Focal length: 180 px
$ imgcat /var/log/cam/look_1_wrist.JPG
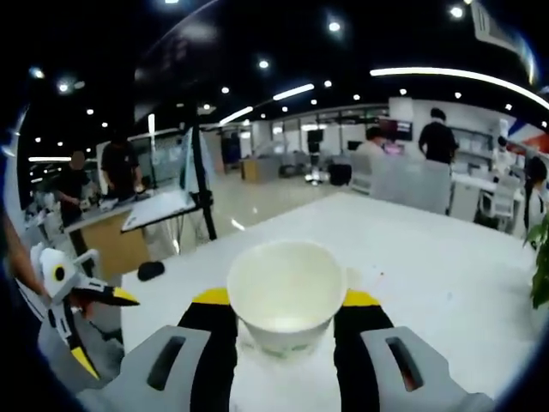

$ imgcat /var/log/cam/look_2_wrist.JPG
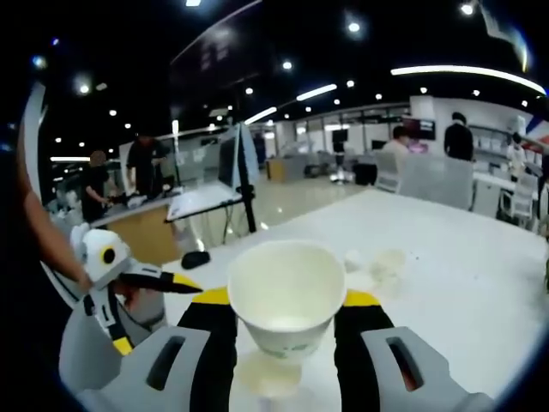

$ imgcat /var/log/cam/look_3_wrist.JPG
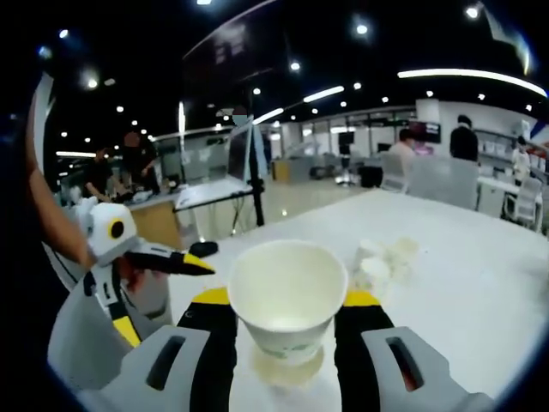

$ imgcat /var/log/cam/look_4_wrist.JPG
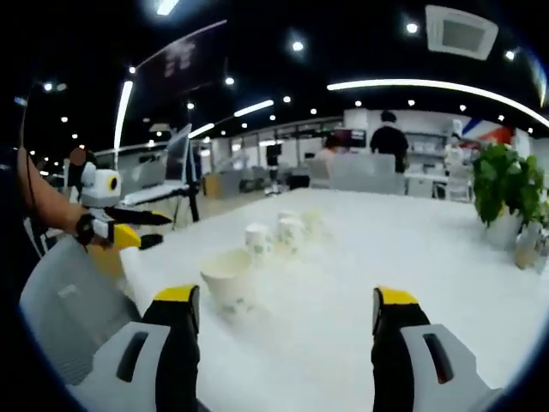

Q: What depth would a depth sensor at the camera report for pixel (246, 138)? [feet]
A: 17.1 feet
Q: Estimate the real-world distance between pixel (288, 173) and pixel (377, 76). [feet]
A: 11.5 feet
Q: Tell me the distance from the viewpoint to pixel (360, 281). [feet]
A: 0.9 feet
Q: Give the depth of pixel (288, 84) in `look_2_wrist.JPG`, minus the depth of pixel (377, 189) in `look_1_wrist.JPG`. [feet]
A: 9.1 feet
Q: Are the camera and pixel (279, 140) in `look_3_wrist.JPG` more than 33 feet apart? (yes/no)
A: no
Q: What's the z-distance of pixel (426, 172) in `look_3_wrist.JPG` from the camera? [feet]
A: 2.6 feet
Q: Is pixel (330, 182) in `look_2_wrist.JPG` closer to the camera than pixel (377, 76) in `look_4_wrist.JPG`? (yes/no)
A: no
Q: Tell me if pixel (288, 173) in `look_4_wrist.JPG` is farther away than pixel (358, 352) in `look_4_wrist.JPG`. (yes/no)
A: yes
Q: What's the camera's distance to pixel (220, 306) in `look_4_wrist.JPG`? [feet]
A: 0.7 feet
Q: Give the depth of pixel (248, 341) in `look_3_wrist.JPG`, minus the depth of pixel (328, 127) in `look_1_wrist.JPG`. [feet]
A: -15.7 feet
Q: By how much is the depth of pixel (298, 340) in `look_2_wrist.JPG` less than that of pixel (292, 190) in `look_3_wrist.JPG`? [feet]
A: 14.8 feet
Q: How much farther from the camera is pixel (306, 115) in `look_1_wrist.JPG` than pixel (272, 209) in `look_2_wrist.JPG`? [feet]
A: 5.4 feet
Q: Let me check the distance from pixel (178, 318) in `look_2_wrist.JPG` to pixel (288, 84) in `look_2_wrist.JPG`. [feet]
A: 15.6 feet
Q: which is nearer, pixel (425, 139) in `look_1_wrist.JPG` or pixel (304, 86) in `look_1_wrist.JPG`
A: pixel (425, 139) in `look_1_wrist.JPG`
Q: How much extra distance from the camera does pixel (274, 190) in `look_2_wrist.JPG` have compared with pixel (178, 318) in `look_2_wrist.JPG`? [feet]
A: 14.3 feet
